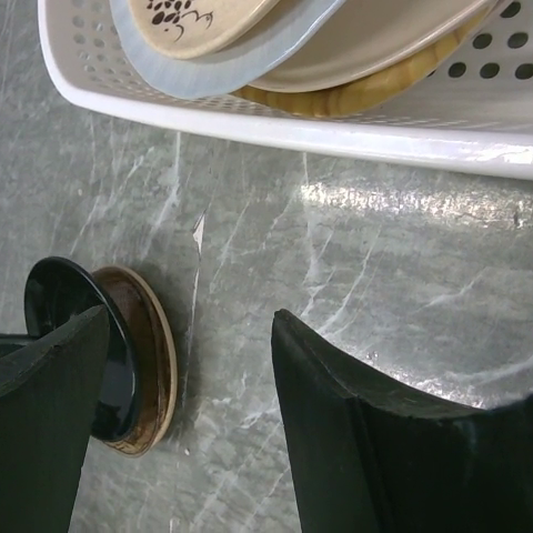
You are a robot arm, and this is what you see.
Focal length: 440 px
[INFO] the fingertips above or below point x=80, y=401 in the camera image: above
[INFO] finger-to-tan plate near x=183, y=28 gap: 4.3 inches
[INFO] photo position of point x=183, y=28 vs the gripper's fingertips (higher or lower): higher
